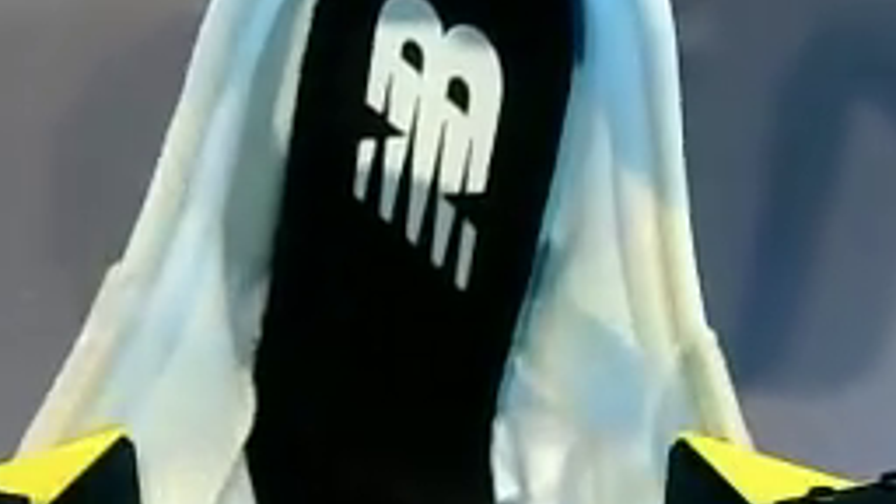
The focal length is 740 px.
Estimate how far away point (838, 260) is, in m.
0.209
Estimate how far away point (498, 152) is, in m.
0.150
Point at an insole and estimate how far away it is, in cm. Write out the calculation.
Pixel: (446, 26)
Edge pixels: (271, 273), (522, 299)
Size in pixels = √((522 − 271)² + (299 − 273)²) = 252 px
True size ≈ 5.4 cm
Distance = focal length × true size / size in pixels = 740 × 5.4 / 252 = 15.9 cm
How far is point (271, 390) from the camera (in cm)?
15.7
